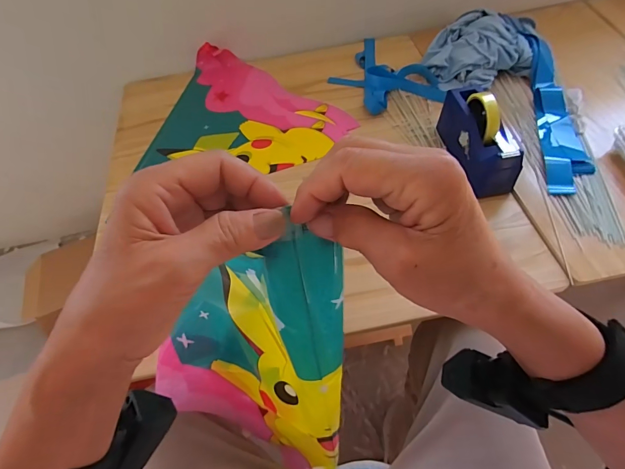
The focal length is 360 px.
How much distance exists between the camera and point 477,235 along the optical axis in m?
0.168

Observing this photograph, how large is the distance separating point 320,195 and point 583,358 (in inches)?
6.33

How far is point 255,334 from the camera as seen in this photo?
39.4cm

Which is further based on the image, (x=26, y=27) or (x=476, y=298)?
(x=26, y=27)

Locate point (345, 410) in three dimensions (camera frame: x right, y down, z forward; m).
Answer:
(0.088, 0.469, 0.949)

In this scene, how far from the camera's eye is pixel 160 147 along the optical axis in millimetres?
785

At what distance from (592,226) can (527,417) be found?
0.518 meters

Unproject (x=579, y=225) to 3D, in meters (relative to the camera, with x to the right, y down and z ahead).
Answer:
(0.448, -0.016, 0.595)

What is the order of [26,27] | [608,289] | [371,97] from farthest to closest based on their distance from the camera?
[26,27], [608,289], [371,97]

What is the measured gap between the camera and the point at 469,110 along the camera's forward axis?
25.34 inches

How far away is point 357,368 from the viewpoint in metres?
0.984

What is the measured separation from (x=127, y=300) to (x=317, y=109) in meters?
0.738

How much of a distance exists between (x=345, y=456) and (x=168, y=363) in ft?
2.084

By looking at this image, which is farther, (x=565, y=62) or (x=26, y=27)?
(x=26, y=27)

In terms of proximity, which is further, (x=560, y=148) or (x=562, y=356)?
(x=560, y=148)

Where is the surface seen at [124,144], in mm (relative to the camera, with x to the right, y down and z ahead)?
(-435, -208, 822)

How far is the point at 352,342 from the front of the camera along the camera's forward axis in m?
1.008

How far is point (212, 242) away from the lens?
17.7 centimetres

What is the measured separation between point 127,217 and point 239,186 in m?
0.058

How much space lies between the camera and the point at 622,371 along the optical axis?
0.613 feet

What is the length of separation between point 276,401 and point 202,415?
0.413 ft

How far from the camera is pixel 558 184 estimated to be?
64.0cm

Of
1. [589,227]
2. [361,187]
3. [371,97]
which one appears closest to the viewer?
[361,187]
